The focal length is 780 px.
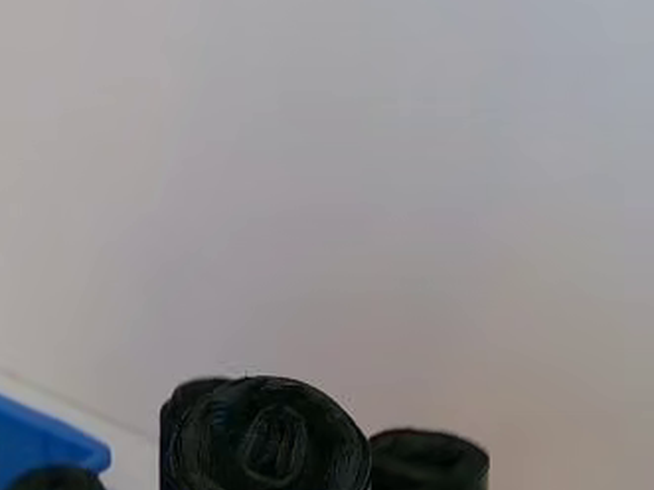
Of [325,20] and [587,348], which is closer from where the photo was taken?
[587,348]

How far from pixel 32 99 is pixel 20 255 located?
0.417ft

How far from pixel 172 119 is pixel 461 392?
0.24 m

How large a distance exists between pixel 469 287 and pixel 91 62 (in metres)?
0.29

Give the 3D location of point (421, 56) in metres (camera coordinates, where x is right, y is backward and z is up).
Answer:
(0.047, -0.410, 0.095)

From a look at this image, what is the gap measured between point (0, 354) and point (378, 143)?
0.41 m

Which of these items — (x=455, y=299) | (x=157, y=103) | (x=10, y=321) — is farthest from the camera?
(x=10, y=321)

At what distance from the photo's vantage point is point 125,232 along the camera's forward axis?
1.765 ft

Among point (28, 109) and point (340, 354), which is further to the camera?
point (28, 109)

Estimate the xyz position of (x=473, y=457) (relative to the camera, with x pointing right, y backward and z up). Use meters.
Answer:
(0.052, -0.283, -0.077)

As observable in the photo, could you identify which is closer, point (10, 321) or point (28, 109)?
point (28, 109)

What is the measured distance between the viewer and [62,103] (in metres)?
0.54

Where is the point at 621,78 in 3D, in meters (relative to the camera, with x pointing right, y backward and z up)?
(0.130, -0.367, 0.074)

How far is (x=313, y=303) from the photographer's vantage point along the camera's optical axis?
47.4cm

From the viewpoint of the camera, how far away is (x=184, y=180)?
50.3 centimetres

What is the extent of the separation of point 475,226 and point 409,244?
38 mm

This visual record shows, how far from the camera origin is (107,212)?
1.781ft

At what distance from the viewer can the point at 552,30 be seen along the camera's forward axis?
0.38m

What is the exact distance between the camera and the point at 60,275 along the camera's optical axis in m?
0.58

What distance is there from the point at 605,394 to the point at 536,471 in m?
0.06

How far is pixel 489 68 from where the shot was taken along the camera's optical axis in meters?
0.40

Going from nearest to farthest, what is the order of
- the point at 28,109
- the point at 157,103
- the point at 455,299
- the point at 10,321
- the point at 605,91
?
1. the point at 605,91
2. the point at 455,299
3. the point at 157,103
4. the point at 28,109
5. the point at 10,321

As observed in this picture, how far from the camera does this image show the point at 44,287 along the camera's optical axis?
1.957 ft
